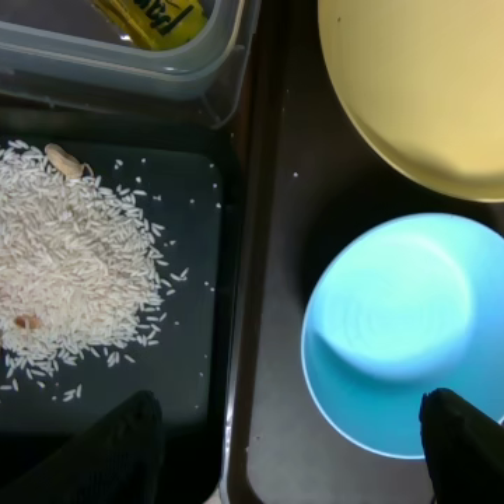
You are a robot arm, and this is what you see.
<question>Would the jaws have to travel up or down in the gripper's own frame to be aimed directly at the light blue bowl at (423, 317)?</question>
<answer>The gripper should go down.</answer>
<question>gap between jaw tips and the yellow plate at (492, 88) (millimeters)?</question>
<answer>227mm away.</answer>
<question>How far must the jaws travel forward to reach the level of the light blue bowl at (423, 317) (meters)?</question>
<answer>Around 0.147m forward.</answer>
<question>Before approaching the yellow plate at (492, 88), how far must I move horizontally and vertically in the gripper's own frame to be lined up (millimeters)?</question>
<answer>It's 112mm right and 44mm up in the gripper's frame.</answer>
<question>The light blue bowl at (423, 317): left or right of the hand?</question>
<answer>Going by the photo, right.</answer>
